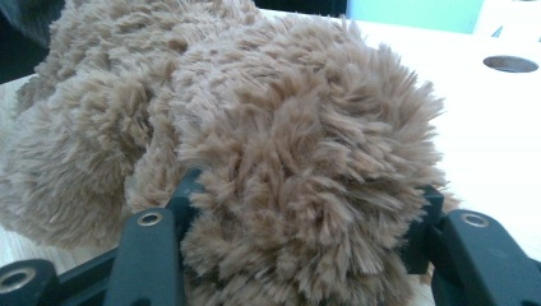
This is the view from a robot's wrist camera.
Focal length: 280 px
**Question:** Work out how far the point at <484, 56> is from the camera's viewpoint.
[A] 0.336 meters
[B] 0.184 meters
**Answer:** [A] 0.336 meters

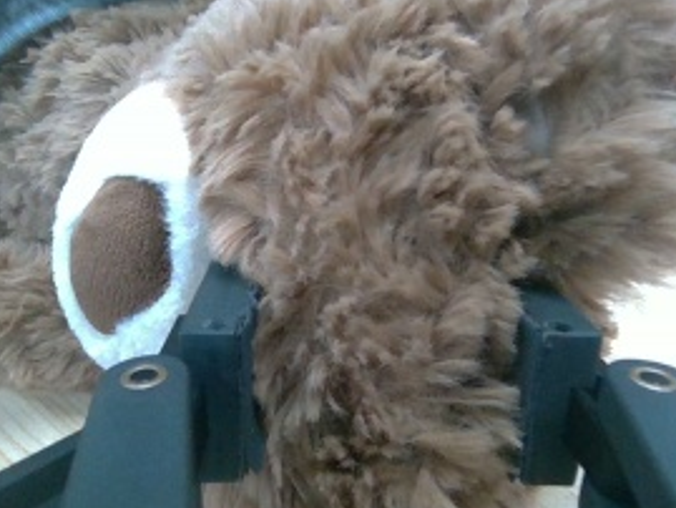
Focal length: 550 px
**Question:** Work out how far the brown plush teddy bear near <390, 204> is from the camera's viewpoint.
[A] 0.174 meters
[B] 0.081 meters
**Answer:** [B] 0.081 meters

